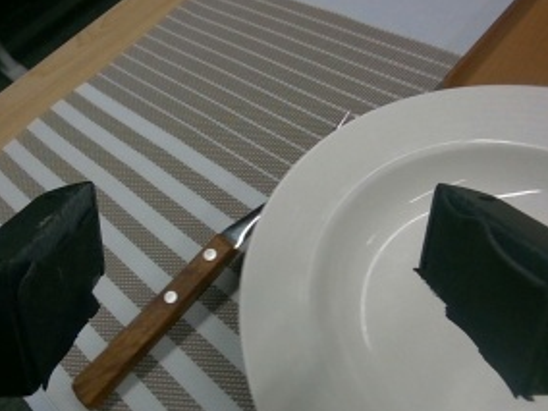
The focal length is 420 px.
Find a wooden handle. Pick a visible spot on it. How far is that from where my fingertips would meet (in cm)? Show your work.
Where the fingertips would meet: at (254, 205), depth: about 10.8 cm
Wooden handle: at (103, 373), depth: about 18.8 cm
Ahead = object depth - fingertip depth = 18.8 - 10.8 = 8.0 cm
Right of the fingertips: about -6.4 cm
Down from the fingertips: about 7.2 cm
Distance = sqrt(ahead^2 + right^2 + down^2) = sqrt(8.0^2 + (-6.4)^2 + 7.2^2) = 12.5 cm
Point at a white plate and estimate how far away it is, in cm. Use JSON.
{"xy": [375, 383], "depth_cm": 16.9}
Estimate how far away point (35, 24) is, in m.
1.618
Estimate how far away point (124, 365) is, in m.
0.188
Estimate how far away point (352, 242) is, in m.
0.194
